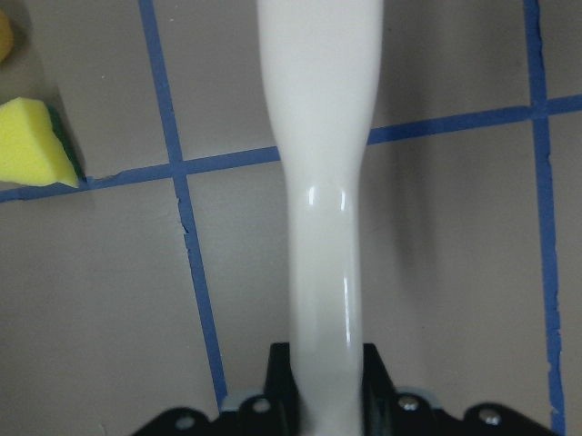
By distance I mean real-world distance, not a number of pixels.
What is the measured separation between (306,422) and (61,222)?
0.846 feet

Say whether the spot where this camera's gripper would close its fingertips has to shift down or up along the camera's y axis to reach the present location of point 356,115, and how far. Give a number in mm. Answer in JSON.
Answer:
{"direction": "up", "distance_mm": 89}

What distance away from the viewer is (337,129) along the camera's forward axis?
0.126 m

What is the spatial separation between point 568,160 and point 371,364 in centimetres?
21.7

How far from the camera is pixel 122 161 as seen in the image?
299 millimetres

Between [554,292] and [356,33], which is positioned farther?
[554,292]

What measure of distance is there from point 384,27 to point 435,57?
0.123 ft

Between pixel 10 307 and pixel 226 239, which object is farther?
pixel 10 307

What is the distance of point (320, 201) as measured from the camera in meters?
0.129

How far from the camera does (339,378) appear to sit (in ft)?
0.425

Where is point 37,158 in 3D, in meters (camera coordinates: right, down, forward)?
(-0.166, -0.040, 0.275)

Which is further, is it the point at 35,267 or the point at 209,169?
the point at 35,267

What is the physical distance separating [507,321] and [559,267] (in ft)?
0.162

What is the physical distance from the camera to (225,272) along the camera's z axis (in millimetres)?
305

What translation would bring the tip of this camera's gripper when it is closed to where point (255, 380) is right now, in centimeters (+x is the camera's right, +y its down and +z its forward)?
(-4.0, 6.3, 15.7)

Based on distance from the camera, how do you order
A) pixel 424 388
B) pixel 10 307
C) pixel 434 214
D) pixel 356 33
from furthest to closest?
pixel 10 307
pixel 424 388
pixel 434 214
pixel 356 33

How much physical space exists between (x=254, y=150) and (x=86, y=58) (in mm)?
131

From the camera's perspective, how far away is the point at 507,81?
0.265m

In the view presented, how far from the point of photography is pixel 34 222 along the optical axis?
31.3cm

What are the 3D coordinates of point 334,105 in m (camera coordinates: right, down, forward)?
(0.012, -0.034, 0.125)

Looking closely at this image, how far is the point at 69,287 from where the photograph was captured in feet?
1.047

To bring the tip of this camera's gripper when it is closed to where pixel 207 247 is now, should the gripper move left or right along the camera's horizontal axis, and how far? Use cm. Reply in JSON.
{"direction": "left", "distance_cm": 7.3}

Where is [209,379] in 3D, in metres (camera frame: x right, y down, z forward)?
(-0.063, 0.122, 0.321)

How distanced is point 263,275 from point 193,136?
0.109 meters

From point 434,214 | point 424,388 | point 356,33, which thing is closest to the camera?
point 356,33

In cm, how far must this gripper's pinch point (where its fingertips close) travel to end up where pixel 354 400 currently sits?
3.0

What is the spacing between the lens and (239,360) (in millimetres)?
316
